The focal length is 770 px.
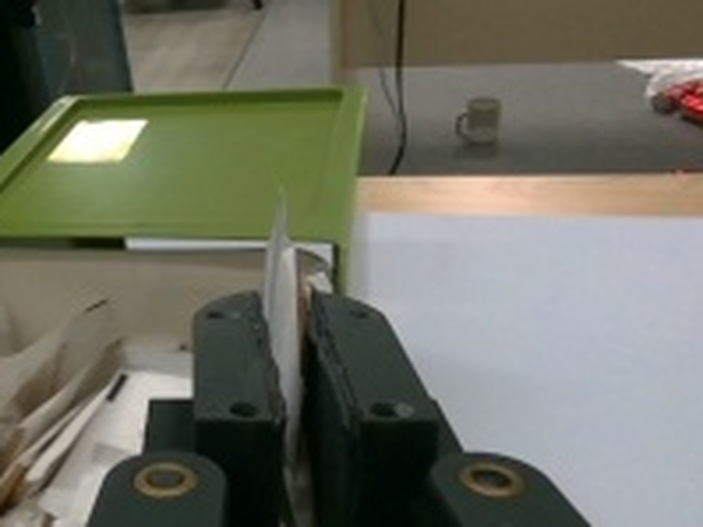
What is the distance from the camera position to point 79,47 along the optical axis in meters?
1.845

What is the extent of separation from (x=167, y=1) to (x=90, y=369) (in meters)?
3.462

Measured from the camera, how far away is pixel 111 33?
7.019ft

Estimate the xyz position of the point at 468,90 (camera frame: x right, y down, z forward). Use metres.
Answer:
(0.329, -0.505, 2.383)

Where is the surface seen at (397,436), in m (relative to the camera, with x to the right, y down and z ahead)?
(0.004, 0.017, 0.076)

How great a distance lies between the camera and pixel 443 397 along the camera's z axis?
353 millimetres

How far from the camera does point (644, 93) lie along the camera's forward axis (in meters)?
2.307

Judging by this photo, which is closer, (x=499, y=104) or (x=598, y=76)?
(x=499, y=104)

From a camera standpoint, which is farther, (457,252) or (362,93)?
(457,252)

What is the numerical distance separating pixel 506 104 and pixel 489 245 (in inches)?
74.73

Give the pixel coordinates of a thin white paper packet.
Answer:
(280, 288)

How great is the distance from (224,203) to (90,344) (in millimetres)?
66

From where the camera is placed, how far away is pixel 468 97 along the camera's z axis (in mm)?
2329

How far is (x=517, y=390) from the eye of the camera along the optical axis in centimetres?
35.8

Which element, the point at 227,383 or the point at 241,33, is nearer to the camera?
the point at 227,383

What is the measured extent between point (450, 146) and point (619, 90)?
585 millimetres

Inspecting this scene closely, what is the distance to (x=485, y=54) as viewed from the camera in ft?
5.306

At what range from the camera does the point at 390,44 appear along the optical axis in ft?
5.310
